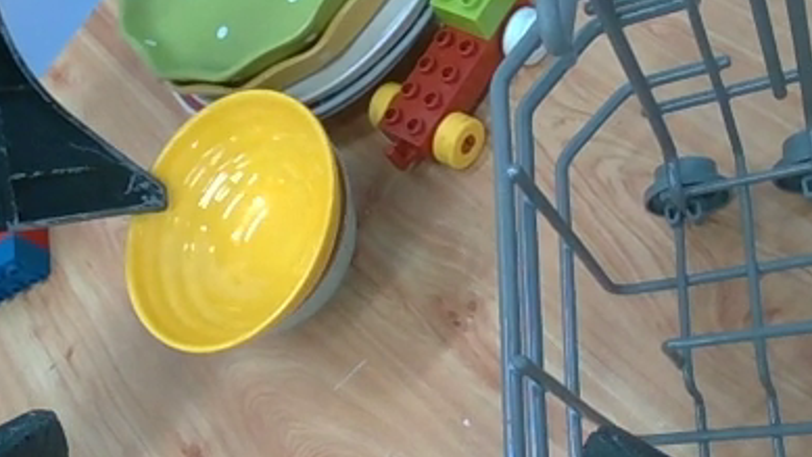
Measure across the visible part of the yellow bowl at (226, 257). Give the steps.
Physical size ~ 12.7 cm
Edges: (185, 349), (289, 97)
Apparent size = sqrt((289 - 185)**2 + (349 - 97)**2) = 273 px
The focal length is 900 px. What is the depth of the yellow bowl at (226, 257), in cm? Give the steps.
Depth = focal length * physical size / apparent size = 900 * 12.7 / 273 = 41.9 cm
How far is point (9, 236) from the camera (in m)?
0.589
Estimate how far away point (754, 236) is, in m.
0.386
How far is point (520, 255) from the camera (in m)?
0.284
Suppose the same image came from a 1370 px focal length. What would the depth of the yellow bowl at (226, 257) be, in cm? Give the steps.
Depth = focal length * physical size / apparent size = 1370 * 12.7 / 273 = 63.7 cm
